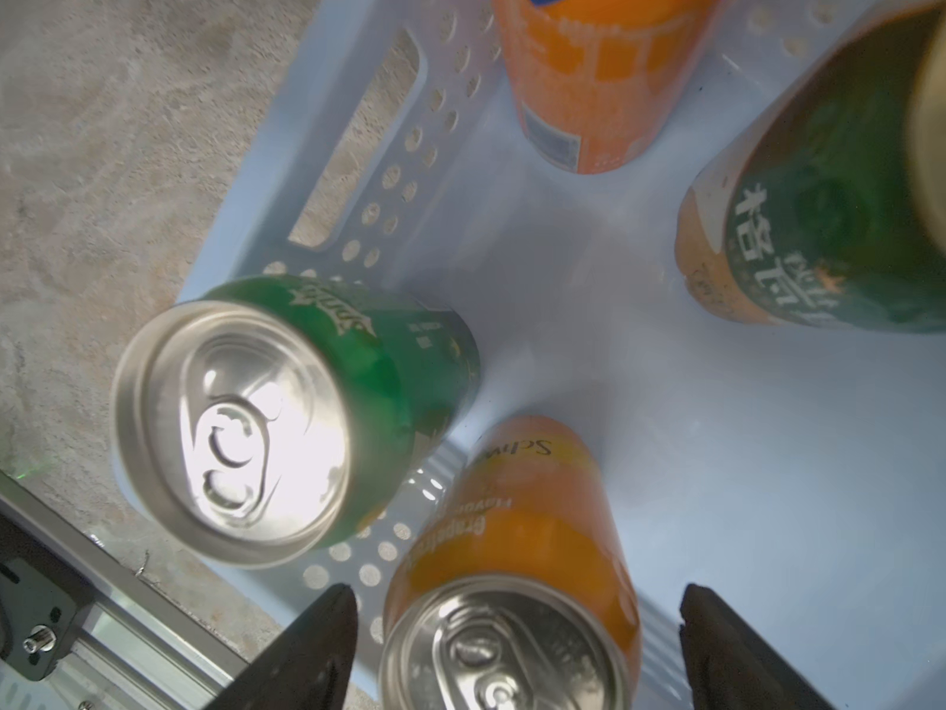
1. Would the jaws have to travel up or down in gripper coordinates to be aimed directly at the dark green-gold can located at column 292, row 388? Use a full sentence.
In the gripper frame, pointing straight at the dark green-gold can located at column 292, row 388 requires the gripper to move up.
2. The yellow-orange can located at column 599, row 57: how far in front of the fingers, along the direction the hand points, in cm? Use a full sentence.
Looking down the gripper's axis, the fingertips are behind the yellow-orange can located at column 599, row 57 by 4.9 centimeters.
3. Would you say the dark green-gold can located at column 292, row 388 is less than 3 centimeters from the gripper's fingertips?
Nope
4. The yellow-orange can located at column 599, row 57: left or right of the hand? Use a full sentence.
The lateral correction needed for the yellow-orange can located at column 599, row 57 is to the right.
